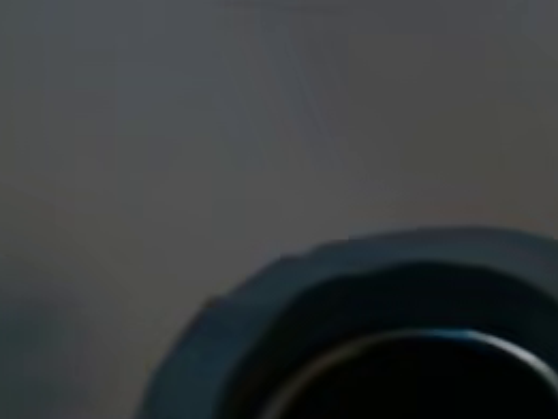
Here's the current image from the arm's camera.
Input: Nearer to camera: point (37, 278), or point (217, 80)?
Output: Out of point (37, 278) and point (217, 80), closest to the camera is point (217, 80).
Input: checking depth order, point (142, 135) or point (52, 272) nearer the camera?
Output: In the comparison between point (142, 135) and point (52, 272), the closer to the camera is point (142, 135).
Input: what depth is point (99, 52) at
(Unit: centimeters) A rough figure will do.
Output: From the viewpoint of this photo, point (99, 52) is 36 cm away.
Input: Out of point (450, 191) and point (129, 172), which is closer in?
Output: Between point (450, 191) and point (129, 172), the one more in the foreground is point (450, 191).
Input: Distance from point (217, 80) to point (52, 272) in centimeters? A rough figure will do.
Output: Between point (52, 272) and point (217, 80), the distance is 18 cm.
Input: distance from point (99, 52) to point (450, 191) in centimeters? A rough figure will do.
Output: Taking depth into account, point (99, 52) and point (450, 191) are 16 cm apart.
